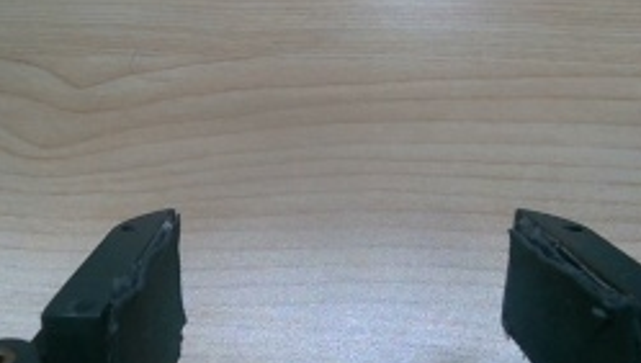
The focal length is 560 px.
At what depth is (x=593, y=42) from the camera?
0.611 ft

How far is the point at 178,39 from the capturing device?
0.198m

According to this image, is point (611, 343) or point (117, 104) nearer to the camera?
point (611, 343)

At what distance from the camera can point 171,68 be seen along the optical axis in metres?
0.192

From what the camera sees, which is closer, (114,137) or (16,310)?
(16,310)

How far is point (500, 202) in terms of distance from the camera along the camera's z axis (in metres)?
0.159

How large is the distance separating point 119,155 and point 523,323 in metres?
0.130

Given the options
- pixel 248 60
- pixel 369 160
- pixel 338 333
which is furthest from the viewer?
pixel 248 60

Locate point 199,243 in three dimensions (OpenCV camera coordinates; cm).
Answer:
(-3.5, 1.8, 15.7)

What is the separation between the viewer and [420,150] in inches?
6.65

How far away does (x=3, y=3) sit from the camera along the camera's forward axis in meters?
0.214

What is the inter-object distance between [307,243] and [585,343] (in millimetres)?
88

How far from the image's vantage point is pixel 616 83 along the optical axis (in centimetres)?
17.8

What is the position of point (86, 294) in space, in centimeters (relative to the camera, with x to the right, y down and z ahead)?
(-3.0, 1.5, 7.0)

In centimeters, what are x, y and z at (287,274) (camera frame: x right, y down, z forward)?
(-0.9, 2.5, 15.1)

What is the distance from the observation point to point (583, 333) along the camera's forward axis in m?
0.078

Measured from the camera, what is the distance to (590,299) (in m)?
0.076

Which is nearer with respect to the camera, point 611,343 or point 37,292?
point 611,343

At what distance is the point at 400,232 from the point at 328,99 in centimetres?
5.2

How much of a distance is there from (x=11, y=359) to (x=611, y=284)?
0.252ft

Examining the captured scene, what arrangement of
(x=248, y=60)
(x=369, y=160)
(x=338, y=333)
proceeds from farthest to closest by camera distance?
(x=248, y=60)
(x=369, y=160)
(x=338, y=333)

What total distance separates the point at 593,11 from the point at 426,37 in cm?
5.6

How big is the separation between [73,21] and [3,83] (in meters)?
0.034
